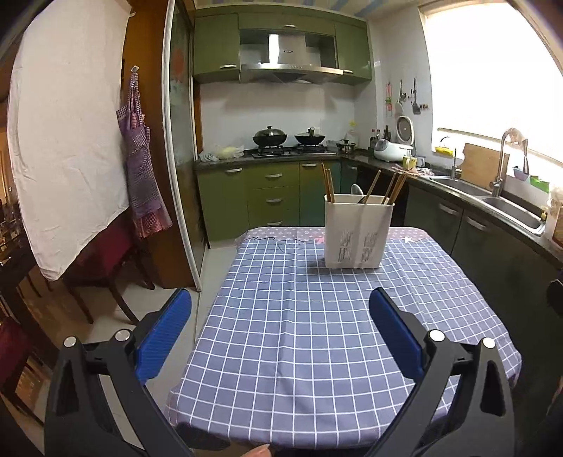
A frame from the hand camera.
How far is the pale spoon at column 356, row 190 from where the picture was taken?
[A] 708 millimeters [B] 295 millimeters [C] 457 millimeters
[C] 457 millimeters

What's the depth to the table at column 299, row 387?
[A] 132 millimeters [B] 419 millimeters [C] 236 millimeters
[C] 236 millimeters

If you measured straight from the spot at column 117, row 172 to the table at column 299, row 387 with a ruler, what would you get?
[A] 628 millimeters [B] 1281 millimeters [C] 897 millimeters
[B] 1281 millimeters

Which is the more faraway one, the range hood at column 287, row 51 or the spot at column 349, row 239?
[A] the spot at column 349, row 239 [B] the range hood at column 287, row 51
[B] the range hood at column 287, row 51

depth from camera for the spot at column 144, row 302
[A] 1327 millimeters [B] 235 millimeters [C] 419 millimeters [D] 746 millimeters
[A] 1327 millimeters

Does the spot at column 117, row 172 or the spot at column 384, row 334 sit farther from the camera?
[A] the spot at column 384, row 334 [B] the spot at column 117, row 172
[B] the spot at column 117, row 172

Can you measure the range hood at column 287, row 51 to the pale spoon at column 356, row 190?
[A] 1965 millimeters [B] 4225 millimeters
[A] 1965 millimeters

